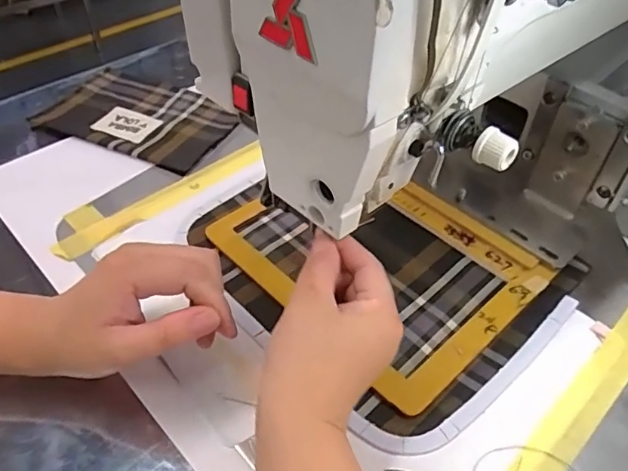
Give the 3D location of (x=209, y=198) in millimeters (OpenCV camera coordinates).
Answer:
(-89, -31, 448)

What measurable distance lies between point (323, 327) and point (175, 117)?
33.5 cm

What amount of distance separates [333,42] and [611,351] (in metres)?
0.278

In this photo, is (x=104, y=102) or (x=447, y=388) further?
(x=104, y=102)

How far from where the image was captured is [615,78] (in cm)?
43.2

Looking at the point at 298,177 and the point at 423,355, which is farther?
the point at 423,355

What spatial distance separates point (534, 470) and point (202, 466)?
187mm

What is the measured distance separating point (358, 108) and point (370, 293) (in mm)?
103

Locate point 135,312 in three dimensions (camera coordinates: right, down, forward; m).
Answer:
(-0.096, 0.041, 0.284)

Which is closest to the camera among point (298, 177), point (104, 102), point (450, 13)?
point (450, 13)

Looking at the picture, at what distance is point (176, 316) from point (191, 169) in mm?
219

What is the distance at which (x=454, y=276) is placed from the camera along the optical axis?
0.399 metres

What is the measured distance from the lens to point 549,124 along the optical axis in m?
0.405

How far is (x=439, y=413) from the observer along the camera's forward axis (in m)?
0.321

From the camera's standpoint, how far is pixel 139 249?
0.969ft

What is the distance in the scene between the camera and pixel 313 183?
0.303 m

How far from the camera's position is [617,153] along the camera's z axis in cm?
37.8

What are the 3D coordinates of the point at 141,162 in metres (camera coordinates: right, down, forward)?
(-0.156, -0.066, 0.478)

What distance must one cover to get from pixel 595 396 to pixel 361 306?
0.557ft

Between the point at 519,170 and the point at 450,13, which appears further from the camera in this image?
the point at 519,170

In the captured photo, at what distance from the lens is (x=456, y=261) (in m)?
0.410

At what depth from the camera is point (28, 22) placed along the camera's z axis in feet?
7.049

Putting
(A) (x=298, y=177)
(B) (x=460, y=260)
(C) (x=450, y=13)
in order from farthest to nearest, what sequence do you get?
(B) (x=460, y=260), (A) (x=298, y=177), (C) (x=450, y=13)
